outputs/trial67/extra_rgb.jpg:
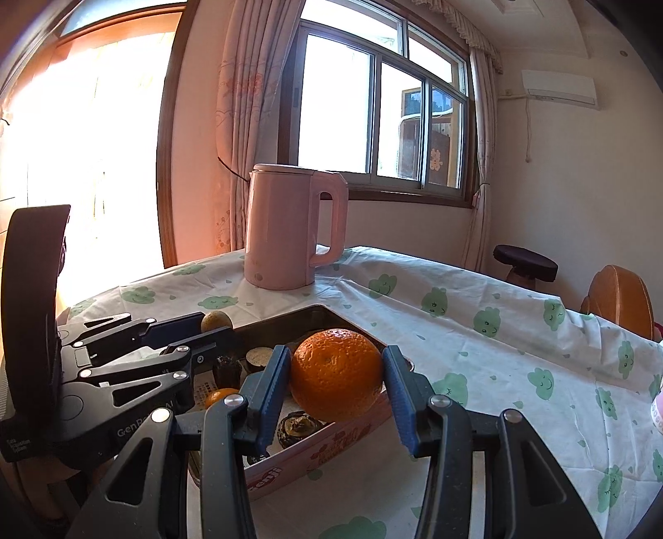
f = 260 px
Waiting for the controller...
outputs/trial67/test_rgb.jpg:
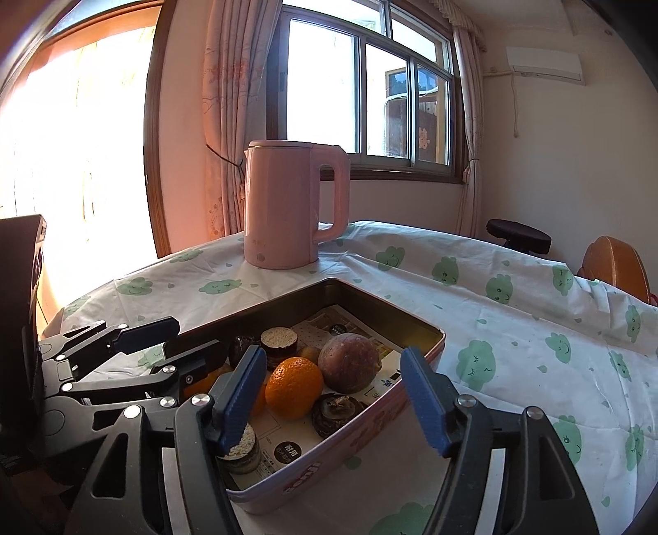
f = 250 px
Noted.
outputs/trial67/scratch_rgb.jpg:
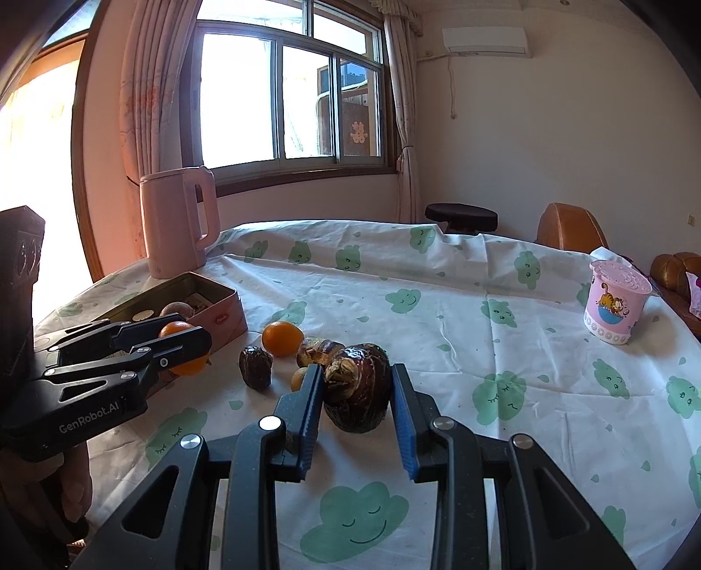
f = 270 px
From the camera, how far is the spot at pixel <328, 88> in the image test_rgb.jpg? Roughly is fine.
About 1105 mm
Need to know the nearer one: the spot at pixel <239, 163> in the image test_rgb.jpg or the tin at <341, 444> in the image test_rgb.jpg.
The tin at <341, 444> in the image test_rgb.jpg
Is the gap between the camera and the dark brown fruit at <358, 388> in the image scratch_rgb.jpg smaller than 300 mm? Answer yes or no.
Yes
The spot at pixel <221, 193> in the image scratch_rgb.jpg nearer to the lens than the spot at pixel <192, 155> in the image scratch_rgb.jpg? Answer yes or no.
No
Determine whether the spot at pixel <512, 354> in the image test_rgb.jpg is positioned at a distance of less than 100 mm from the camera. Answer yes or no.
No
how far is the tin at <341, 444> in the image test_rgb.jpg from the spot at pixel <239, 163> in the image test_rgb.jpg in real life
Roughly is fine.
About 989 mm
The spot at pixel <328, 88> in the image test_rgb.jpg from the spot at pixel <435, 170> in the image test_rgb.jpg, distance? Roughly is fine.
About 1149 mm
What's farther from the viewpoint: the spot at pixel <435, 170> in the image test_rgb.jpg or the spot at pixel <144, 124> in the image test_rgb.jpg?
The spot at pixel <435, 170> in the image test_rgb.jpg
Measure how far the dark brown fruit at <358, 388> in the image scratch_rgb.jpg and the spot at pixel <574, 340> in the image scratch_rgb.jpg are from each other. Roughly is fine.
About 299 mm
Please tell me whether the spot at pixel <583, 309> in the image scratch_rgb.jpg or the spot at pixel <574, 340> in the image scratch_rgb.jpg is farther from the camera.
The spot at pixel <583, 309> in the image scratch_rgb.jpg
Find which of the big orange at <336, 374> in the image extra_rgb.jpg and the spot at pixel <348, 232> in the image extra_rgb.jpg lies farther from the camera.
The spot at pixel <348, 232> in the image extra_rgb.jpg
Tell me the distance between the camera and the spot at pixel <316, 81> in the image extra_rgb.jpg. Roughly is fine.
About 1041 mm
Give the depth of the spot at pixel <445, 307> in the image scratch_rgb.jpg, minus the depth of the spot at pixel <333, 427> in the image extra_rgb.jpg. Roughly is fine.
171 mm
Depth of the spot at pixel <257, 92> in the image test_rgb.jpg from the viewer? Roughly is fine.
About 766 mm
